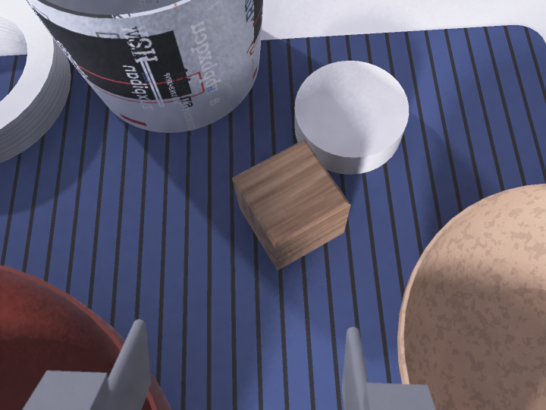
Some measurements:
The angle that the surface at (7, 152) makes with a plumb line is 0°.
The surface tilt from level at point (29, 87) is 0°.
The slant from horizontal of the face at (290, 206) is 0°.
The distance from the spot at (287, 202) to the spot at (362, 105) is 0.074 meters.
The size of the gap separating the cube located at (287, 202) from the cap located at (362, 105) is 0.009 meters.
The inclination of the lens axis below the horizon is 67°.
